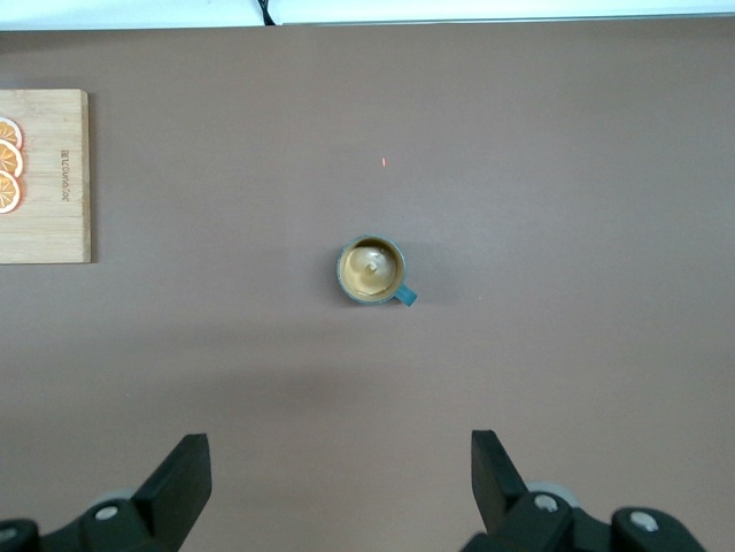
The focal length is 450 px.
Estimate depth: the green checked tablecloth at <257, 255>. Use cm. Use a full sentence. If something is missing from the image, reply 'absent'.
absent
